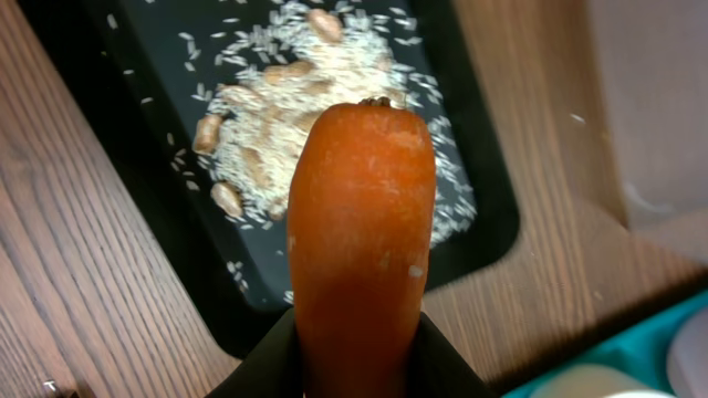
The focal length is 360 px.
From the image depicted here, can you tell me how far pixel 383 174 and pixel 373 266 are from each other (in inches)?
0.72

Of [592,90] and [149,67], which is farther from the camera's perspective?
[592,90]

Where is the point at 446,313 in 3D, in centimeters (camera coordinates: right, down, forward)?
(6.5, 8.1, 25.5)

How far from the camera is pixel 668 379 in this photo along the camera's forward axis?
0.27 m

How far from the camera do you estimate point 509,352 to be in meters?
0.27

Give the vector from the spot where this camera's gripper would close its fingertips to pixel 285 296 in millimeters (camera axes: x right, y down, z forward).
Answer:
(-45, 31, 144)

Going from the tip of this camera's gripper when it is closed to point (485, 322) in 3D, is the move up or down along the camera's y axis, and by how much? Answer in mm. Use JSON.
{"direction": "down", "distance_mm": 55}

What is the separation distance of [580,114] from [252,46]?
0.689 feet

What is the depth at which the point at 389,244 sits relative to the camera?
7.1 centimetres

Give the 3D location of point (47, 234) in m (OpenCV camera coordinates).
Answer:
(-0.192, 0.022, 0.222)

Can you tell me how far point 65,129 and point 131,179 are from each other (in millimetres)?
66

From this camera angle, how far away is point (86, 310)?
23.3cm

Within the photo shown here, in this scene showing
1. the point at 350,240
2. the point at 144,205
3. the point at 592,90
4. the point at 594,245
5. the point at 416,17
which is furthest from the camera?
the point at 594,245

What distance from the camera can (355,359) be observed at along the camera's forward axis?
0.245 feet

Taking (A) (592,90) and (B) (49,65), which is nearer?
(B) (49,65)

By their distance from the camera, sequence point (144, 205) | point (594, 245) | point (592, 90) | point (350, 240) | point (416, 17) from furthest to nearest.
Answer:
point (594, 245) > point (592, 90) > point (416, 17) > point (144, 205) > point (350, 240)

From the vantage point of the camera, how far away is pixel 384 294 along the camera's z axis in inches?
2.85

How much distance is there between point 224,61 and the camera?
0.21 m

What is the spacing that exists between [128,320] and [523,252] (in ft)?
0.89

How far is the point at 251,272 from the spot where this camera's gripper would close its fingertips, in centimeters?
15.4

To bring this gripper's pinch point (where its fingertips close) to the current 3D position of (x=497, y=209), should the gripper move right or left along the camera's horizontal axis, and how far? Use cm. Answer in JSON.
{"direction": "right", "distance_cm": 9.1}

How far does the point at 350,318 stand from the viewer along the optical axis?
2.87 inches

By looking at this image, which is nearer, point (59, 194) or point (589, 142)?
point (59, 194)

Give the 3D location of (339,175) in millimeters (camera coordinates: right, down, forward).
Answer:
(-3, -5, 70)

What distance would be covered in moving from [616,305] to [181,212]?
31.2 centimetres

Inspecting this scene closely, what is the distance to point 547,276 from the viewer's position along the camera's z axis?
0.840 ft

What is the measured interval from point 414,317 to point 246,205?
16.7 centimetres
